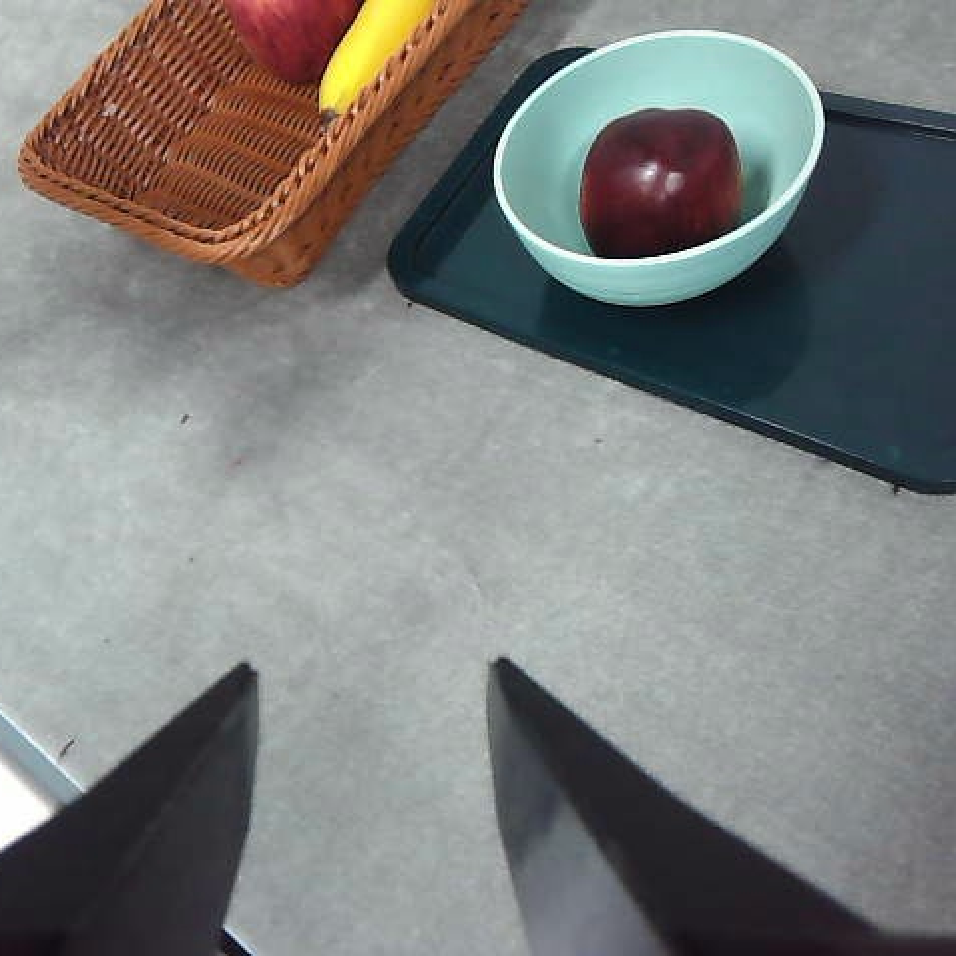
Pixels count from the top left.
Q: which way to nudge the arm for the basket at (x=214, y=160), left or right
A: Left.
Q: how should the end effector move to reach the bowl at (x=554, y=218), relative to itself
A: Right: 80 mm, up: 36 mm and forward: 296 mm.
Q: Give the lateral move that would center the gripper on the tray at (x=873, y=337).
A: Right: 187 mm.
Q: Approach-axis distance from fingertips to the banana, please.
A: Around 380 mm.
Q: so is the plum left of the tool tip or what
(Y/N)
A: N.
